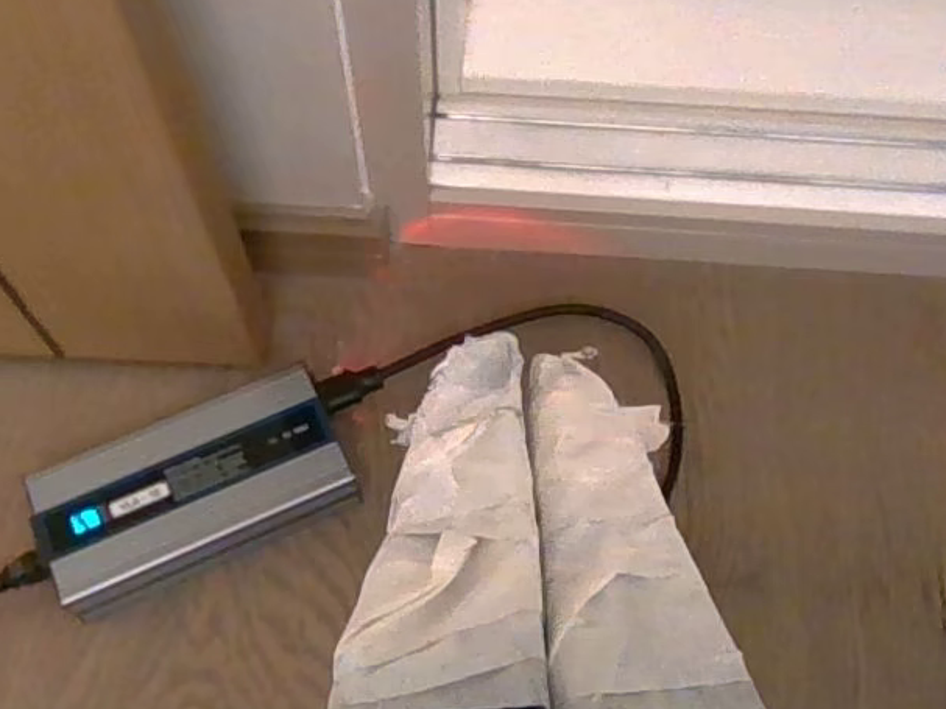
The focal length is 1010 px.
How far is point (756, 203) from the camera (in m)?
0.794
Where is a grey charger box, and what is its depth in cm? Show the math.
Location: (147, 507)
Opposite edges: (41, 555), (331, 428)
Apparent span = √((331 − 41)² + (555 − 428)²) = 317 px
Physical span ≈ 22.6 cm
Depth = focal length × physical span / apparent span = 1010 × 22.6 / 317 = 72.0 cm
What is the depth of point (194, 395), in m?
0.828
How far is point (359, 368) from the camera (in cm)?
83.0
